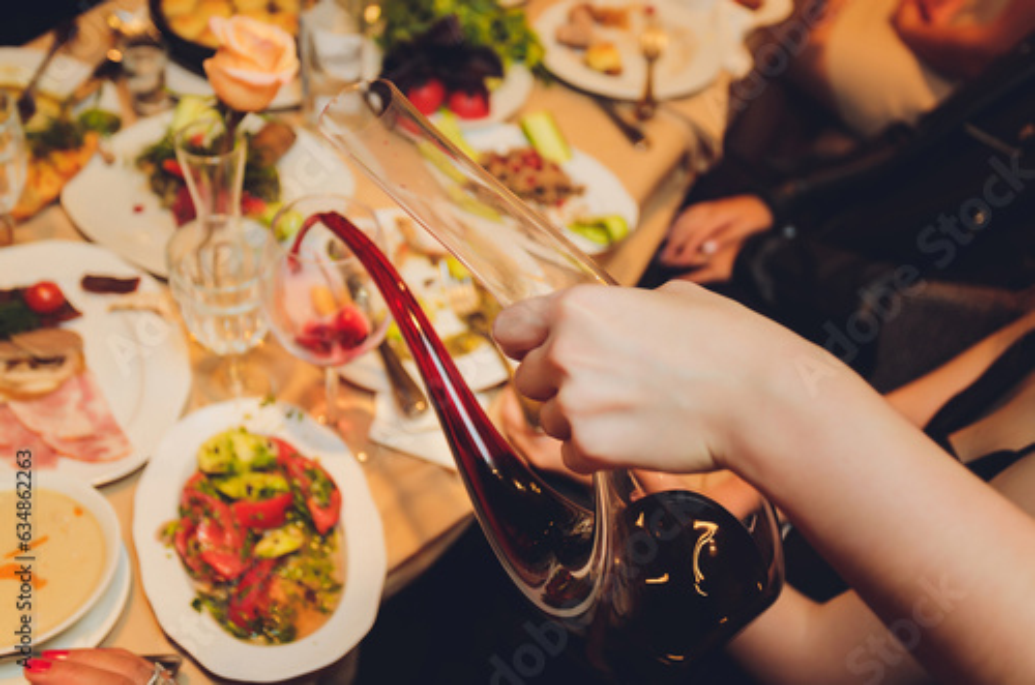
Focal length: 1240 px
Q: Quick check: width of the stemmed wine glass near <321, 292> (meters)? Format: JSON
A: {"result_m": 0.082}
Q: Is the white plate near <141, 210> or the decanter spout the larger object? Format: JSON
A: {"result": "decanter spout"}
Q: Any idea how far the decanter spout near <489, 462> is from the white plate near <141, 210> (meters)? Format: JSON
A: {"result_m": 0.485}
